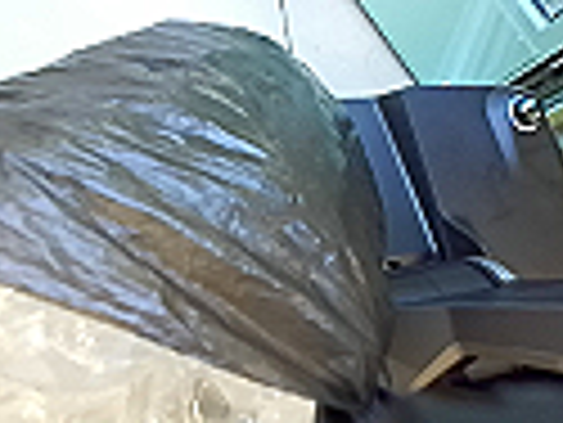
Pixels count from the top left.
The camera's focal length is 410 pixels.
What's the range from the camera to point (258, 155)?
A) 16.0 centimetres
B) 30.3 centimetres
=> A)
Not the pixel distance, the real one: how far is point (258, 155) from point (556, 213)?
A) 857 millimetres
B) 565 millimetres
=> B)
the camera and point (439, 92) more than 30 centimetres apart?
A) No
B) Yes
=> B)
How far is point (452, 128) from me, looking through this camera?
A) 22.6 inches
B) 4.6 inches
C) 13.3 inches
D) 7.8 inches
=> A)
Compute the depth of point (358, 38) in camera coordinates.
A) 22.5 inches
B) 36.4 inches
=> B)
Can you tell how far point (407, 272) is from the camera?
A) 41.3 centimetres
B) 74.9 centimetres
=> A)
